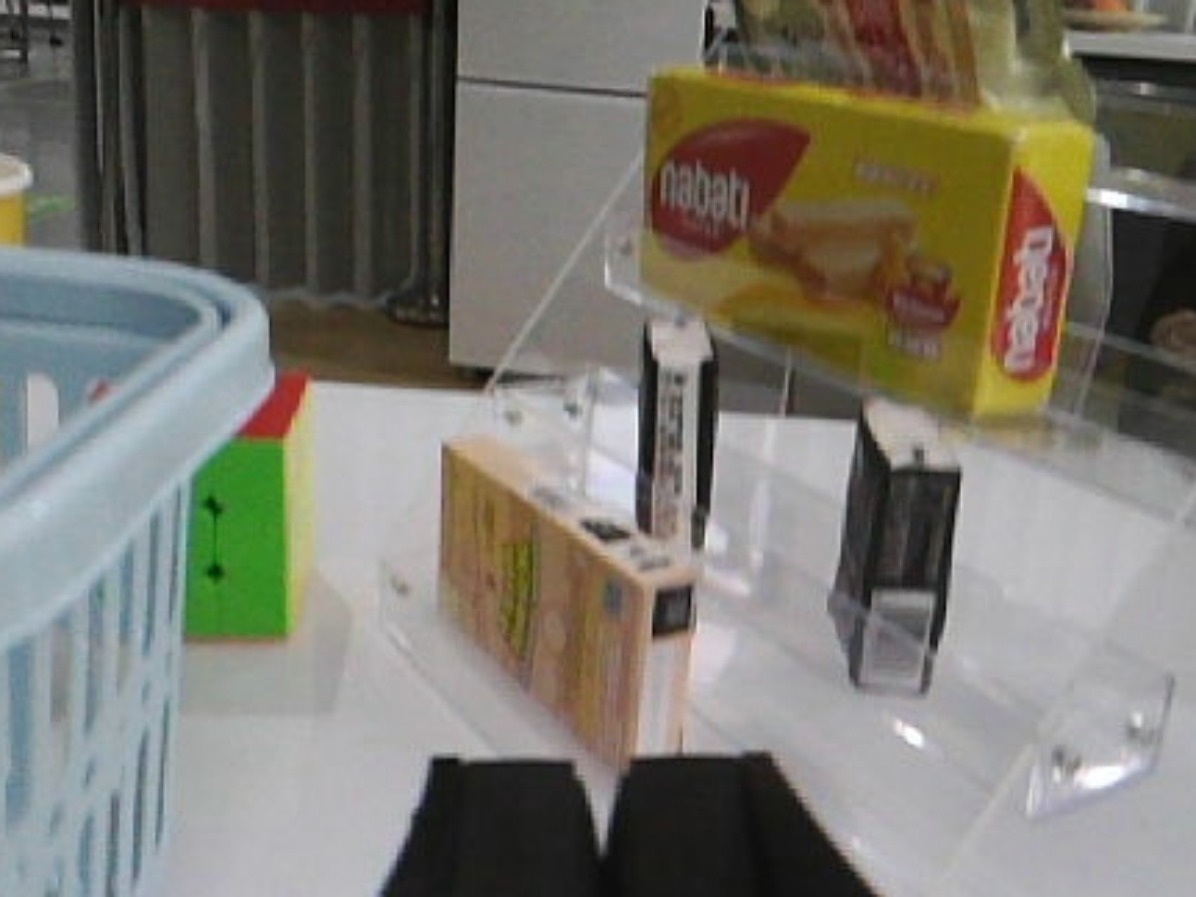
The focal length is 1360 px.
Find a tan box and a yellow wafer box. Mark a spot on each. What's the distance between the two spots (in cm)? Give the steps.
Tan box: pixel (550, 579), depth ≈ 50.5 cm
Yellow wafer box: pixel (892, 237), depth ≈ 45.8 cm
Difference across the image ≈ 16.4 cm
Depth difference = 50.5 − 45.8 = 4.7 cm
Straight-line distance = √(difference across the image² + depth difference²) = √(16.4² + 4.7²) = 17.1 cm
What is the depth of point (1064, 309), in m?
0.45
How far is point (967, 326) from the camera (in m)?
0.44
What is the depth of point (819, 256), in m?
0.49
